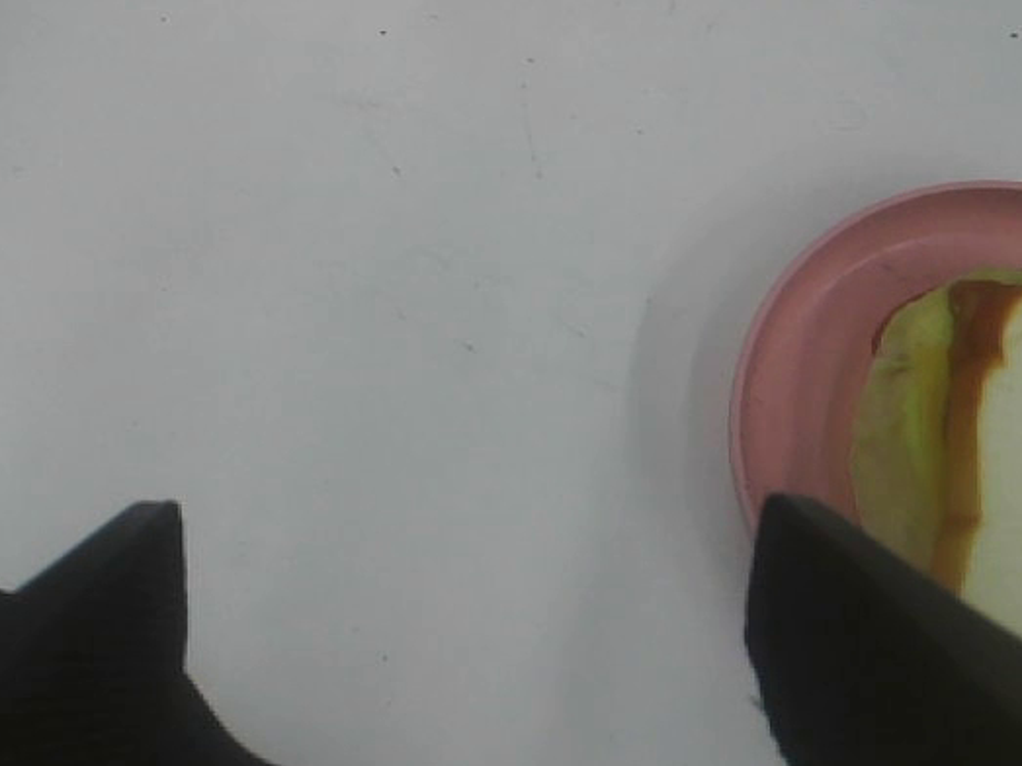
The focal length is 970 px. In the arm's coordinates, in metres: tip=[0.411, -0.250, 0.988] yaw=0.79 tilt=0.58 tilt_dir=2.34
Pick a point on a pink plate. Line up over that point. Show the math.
Pink plate: at (909, 245)
Spot straight below the gripper: (443, 540)
Error right in the image ≈ 0.179 m
Error up in the image ≈ 0.112 m
Image right, in the arm's axes = (cos(yaw), sin(yaw)) = (cos(0.79), sin(0.79)) = (0.704, 0.710)
Image up, in the arm's axes = (-sin(yaw), cos(yaw)) = (-0.710, 0.704)
Move = error right · image right + error up · image up = 0.179 · (0.704, 0.710) + 0.112 · (-0.710, 0.704) = (0.046, 0.206) m
New position = tip + move = (0.411, -0.250) + (0.046, 0.206) = (0.457, -0.044) m
Distance to move = √(0.046² + 0.206²) = 0.211 m
Lined up already (within 0.02 m)? 0.211 ≥ 0.02, so no
